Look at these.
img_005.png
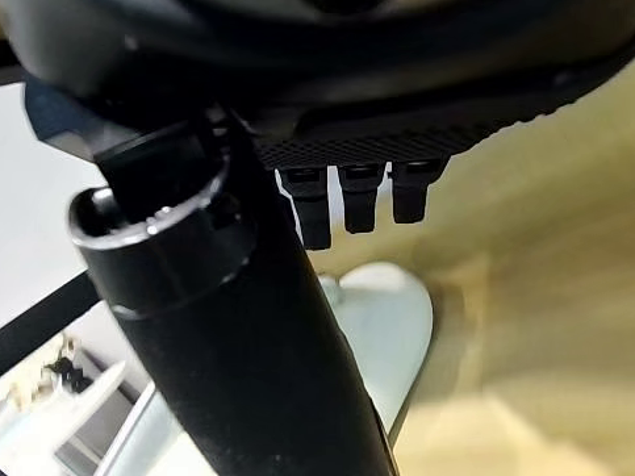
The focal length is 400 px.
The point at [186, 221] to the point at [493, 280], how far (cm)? 22.8 centimetres.
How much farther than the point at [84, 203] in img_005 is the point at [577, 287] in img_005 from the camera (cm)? 14.3 centimetres.
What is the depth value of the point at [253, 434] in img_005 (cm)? 6.6 centimetres.
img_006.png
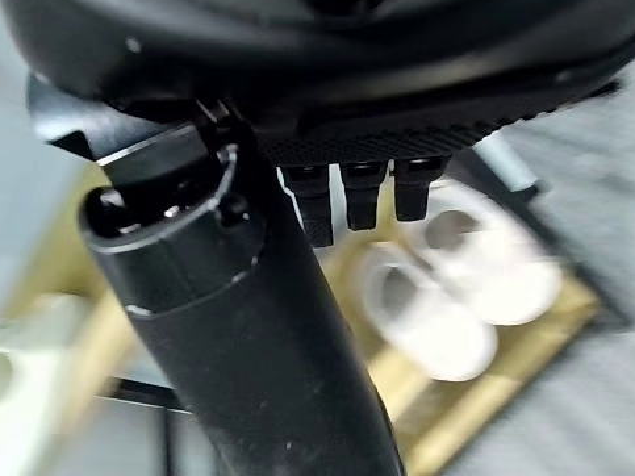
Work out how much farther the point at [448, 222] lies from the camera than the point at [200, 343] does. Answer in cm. 43.5 centimetres.
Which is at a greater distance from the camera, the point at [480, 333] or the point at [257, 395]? The point at [480, 333].
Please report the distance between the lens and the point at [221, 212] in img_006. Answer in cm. 5.5 centimetres.
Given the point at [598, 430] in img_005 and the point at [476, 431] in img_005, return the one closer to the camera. The point at [598, 430] in img_005.
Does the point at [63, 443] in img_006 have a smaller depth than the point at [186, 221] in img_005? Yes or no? No.
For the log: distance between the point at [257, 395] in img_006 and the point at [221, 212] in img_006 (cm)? 3.0 centimetres.
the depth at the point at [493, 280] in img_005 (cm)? 24.2 centimetres.
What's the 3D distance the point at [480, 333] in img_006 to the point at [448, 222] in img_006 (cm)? 13.7 centimetres.
